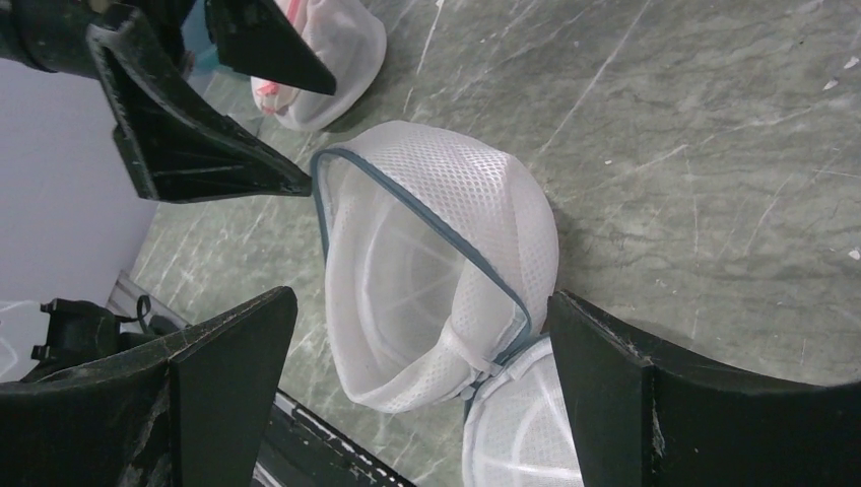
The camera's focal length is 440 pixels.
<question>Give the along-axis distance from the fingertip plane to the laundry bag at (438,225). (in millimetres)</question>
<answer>72</answer>
